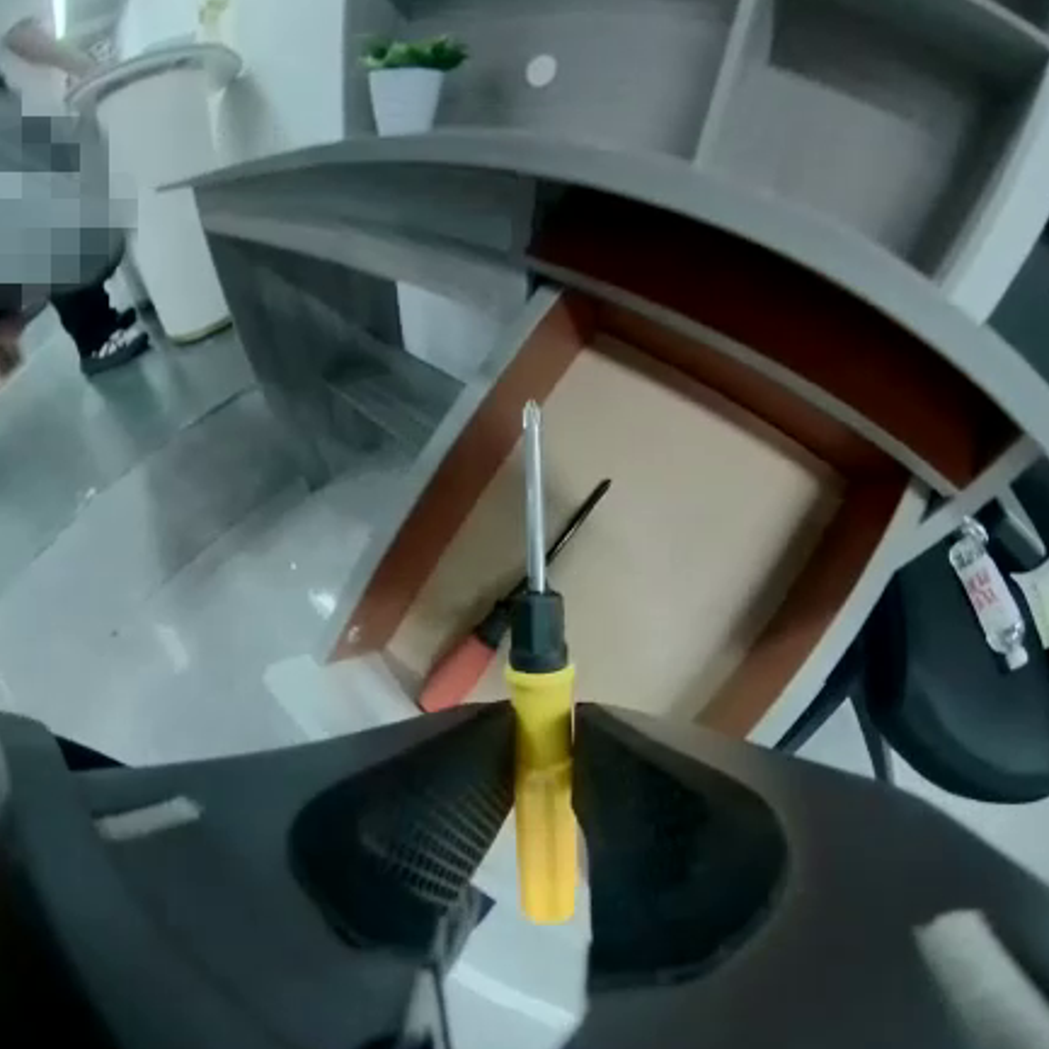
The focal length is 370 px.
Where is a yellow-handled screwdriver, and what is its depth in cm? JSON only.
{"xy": [541, 778], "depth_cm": 10.1}
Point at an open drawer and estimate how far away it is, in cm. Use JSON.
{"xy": [713, 524], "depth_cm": 18.6}
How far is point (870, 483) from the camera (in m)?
0.147
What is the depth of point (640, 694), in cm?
18.9
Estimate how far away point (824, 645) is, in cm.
12.4
